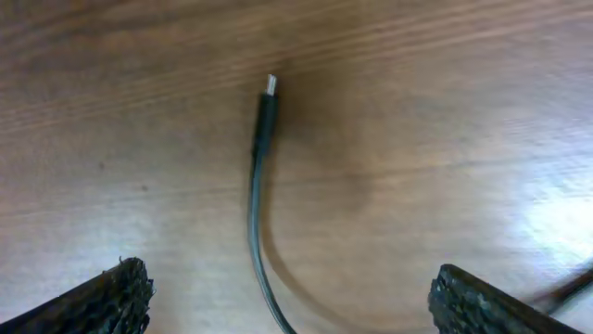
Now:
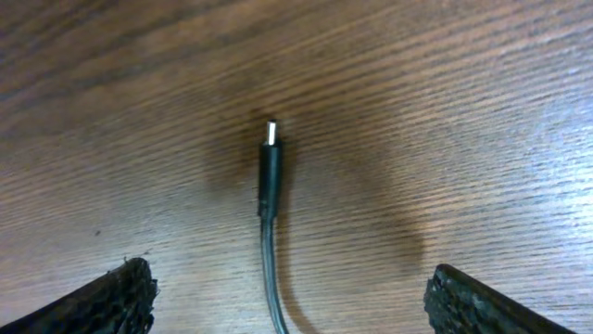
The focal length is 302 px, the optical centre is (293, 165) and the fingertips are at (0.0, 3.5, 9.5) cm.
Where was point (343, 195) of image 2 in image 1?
[324, 148]
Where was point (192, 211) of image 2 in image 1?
[192, 152]
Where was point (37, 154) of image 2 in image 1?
[55, 87]
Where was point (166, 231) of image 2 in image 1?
[166, 170]
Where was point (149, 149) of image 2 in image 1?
[161, 92]
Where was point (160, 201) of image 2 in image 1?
[165, 141]
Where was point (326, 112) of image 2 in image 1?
[319, 75]
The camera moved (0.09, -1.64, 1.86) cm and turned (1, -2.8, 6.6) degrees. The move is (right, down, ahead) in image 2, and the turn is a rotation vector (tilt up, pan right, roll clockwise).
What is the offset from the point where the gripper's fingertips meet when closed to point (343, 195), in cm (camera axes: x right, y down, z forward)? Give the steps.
In image 1: (324, 148)
Lens distortion: small
With the camera's turn undone = (324, 148) rotated by (-1, 2.8, -6.6) degrees = (337, 149)
Parallax in y = 149 - 195 = -46 px
Pixels from centre = 149 - 165 = -16 px
Depth = (focal length * move down - pixels from centre * move ahead) / parallax = (302 * (-1.64) - (-16) * 1.86) / (-46) = (-495.28 - (-29.76)) / (-46) = -465.52 / (-46) = 10.1 cm
Right of the camera = (x - centre x) * depth / focal length = (343 - 293) * 10.1 / 302 = 1.7 cm
Down from the camera = (y - centre y) * depth / focal length = (195 - 165) * 10.1 / 302 = 1.0 cm
Offset = (right, down, depth) - fingertips = (1.7, 1.0, 10.1) - (0.0, 3.5, 9.5) = (1.7, -2.5, 0.6) cm
Between the fingers? no
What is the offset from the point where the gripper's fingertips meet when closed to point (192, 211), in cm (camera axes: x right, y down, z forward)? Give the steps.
In image 1: (192, 152)
Lens distortion: small
With the camera's turn undone = (192, 152) rotated by (-1, 2.8, -6.6) degrees = (208, 168)
Parallax in y = 168 - 211 = -43 px
Pixels from centre = 168 - 165 = 3 px
Depth = (focal length * move down - pixels from centre * move ahead) / parallax = (302 * (-1.64) - 3 * 1.86) / (-43) = (-495.28 - 5.58) / (-43) = -500.86 / (-43) = 11.6 cm
Right of the camera = (x - centre x) * depth / focal length = (192 - 293) * 11.6 / 302 = -3.9 cm
Down from the camera = (y - centre y) * depth / focal length = (211 - 165) * 11.6 / 302 = 1.8 cm
Offset = (right, down, depth) - fingertips = (-3.9, 1.8, 11.6) - (0.0, 3.5, 9.5) = (-3.9, -1.7, 2.1) cm
Between the fingers? no
